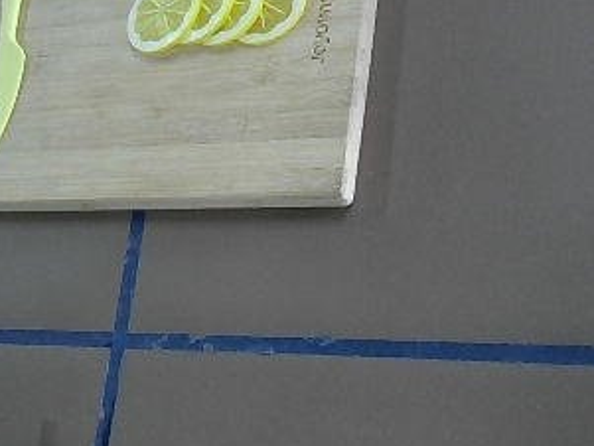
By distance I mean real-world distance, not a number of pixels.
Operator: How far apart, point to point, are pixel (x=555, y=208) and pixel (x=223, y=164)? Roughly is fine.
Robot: The vector from pixel (x=555, y=208) to pixel (x=223, y=164) has a length of 0.19 m.
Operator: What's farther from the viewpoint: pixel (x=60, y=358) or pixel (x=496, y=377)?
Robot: Checking pixel (x=60, y=358) against pixel (x=496, y=377), the farther from the camera turns out to be pixel (x=60, y=358).
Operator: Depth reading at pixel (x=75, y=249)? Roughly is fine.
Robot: Seen from the camera, pixel (x=75, y=249) lies at a depth of 0.58 m.
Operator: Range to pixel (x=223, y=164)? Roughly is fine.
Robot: The camera depth at pixel (x=223, y=164) is 0.54 m.
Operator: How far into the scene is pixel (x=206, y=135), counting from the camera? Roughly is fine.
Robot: Along the camera's viewing axis, pixel (x=206, y=135) is 0.56 m out.
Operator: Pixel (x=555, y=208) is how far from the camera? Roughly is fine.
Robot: Pixel (x=555, y=208) lies at roughly 0.48 m from the camera.
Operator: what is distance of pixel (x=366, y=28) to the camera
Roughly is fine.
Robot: In this image, the depth of pixel (x=366, y=28) is roughly 0.54 m.
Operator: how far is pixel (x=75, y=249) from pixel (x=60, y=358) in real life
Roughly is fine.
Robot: The segment joining pixel (x=60, y=358) and pixel (x=75, y=249) has a length of 0.07 m.
